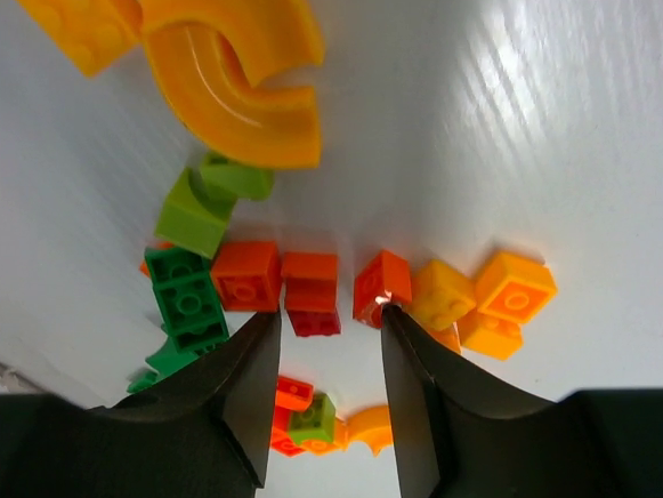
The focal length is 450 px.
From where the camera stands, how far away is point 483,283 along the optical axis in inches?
5.13

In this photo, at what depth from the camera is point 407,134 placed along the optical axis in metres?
0.105

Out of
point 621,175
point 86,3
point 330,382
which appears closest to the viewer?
point 86,3

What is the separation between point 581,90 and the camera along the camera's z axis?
95 mm

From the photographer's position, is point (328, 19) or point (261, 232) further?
point (261, 232)

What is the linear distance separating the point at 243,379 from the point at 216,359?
13 millimetres

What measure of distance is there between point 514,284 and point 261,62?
0.282 feet

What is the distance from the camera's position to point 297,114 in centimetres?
9.9

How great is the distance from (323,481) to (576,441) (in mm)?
240

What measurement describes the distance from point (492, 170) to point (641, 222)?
4.4 centimetres

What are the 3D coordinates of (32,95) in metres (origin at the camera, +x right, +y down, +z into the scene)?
(-0.071, -0.036, 0.106)

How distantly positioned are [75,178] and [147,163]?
2.2cm

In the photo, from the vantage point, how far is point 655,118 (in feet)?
0.320

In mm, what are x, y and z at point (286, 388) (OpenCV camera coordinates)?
(-17, 55, 177)

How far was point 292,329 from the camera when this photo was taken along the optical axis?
0.158 metres

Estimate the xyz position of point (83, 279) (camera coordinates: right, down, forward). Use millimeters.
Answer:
(-82, 10, 149)

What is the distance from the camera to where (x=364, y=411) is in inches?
7.54

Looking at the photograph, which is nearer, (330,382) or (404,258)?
(404,258)

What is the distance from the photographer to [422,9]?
0.087m

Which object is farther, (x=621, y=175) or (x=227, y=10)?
(x=621, y=175)

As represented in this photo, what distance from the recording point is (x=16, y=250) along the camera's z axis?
0.467 feet

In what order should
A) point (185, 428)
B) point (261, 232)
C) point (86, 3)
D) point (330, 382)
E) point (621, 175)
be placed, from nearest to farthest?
point (185, 428) < point (86, 3) < point (621, 175) < point (261, 232) < point (330, 382)

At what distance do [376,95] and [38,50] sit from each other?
7.5 cm
